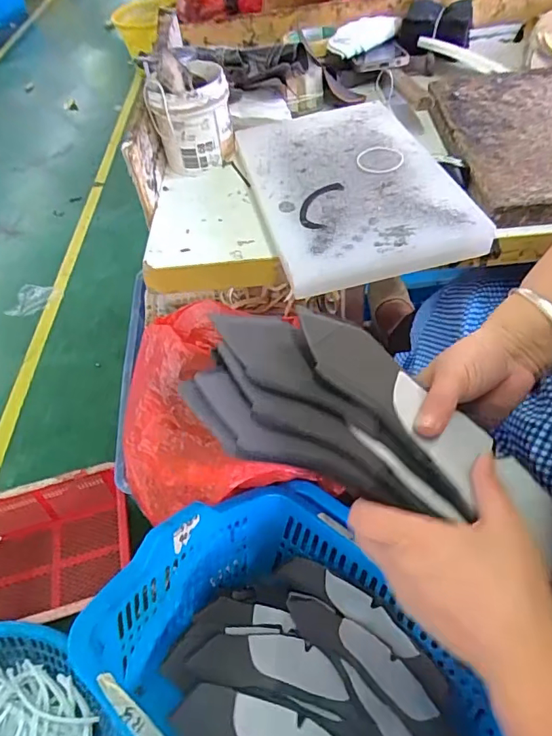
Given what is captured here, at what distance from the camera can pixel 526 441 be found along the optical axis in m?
0.376

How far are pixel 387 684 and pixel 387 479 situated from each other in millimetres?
534

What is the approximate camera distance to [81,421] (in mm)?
1305

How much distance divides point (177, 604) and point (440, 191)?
0.668 m

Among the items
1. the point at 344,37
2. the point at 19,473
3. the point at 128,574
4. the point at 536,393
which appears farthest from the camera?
the point at 19,473

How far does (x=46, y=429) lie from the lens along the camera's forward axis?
4.245ft

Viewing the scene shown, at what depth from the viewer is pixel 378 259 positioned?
17.37 inches

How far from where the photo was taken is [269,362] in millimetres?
327

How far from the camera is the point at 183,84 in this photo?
56.1 cm

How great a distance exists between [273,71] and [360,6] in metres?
0.286

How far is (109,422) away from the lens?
130.2cm

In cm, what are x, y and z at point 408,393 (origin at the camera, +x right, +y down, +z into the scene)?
(9.7, 1.8, 35.2)

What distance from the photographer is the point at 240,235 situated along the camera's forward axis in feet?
1.736

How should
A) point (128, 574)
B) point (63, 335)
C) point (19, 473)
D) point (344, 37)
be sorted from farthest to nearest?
1. point (63, 335)
2. point (19, 473)
3. point (344, 37)
4. point (128, 574)

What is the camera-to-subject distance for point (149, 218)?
57.7 cm

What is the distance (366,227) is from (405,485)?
0.874 ft

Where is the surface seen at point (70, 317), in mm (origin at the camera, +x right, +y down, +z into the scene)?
(-654, -162, 1530)

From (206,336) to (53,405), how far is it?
0.716 meters

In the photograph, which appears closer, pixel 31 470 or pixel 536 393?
pixel 536 393

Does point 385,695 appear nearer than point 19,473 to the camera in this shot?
Yes

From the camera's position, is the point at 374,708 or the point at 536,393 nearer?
the point at 536,393

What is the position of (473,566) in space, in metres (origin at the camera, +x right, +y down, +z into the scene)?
(0.104, 0.105, 0.254)

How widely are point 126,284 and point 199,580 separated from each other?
1.050m
